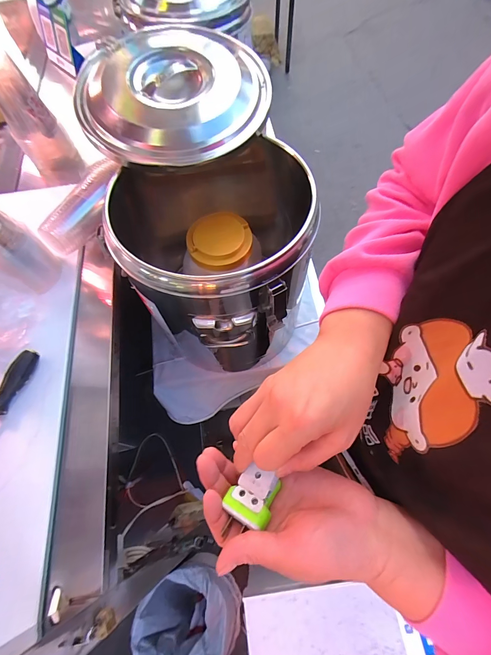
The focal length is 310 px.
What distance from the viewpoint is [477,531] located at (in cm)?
19.2

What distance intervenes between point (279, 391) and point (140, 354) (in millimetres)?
1102

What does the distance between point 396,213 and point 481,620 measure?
31.6 cm

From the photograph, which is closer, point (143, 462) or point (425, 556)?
point (425, 556)

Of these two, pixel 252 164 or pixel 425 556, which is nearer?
pixel 425 556

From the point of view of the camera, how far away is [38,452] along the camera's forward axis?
42.9 cm

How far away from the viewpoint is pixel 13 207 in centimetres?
65.1

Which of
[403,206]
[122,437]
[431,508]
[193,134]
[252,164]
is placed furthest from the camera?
[122,437]

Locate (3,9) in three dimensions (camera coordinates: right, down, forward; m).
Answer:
(-1.024, -1.341, 1.359)

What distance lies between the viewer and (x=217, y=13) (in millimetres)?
738

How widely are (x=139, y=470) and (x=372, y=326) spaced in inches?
44.21

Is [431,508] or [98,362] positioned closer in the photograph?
[431,508]

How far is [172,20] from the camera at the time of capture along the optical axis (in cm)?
72.8

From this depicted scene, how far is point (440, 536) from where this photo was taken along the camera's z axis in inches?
8.61

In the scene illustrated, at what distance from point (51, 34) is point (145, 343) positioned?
0.923 m

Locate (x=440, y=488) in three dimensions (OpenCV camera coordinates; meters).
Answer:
(0.135, 0.112, 0.212)

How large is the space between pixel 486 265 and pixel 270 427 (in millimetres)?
179

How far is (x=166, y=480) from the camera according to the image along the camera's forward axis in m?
1.116

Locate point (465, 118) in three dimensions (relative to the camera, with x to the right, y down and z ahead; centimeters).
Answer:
(16.7, -15.8, 23.7)

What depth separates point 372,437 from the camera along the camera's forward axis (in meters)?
0.287

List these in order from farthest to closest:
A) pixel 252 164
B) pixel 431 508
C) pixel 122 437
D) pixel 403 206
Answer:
pixel 122 437 > pixel 252 164 > pixel 403 206 > pixel 431 508

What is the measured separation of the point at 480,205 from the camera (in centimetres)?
20.1

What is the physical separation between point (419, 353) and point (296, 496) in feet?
0.515
